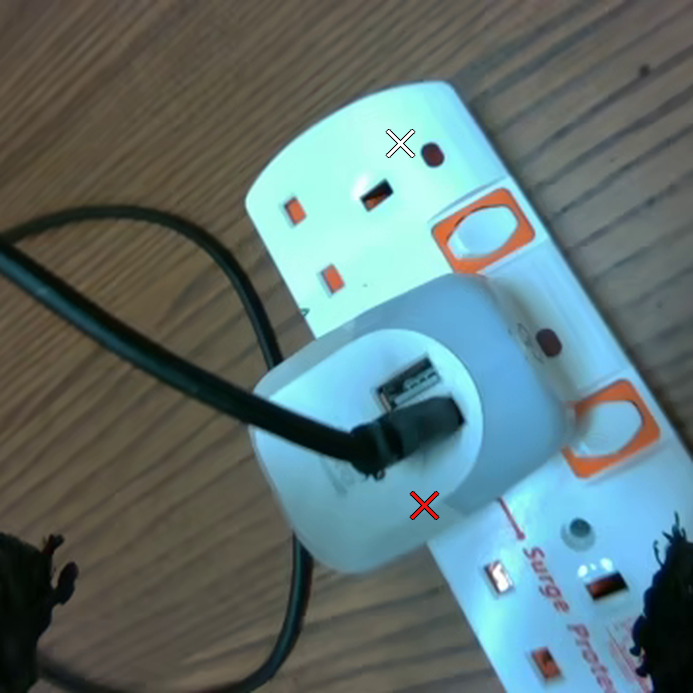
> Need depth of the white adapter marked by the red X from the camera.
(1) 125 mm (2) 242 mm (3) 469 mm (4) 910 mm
1
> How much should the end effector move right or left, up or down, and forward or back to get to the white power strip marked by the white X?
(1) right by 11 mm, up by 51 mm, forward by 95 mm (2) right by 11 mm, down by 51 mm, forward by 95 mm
1
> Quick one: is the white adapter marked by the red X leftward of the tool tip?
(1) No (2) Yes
1
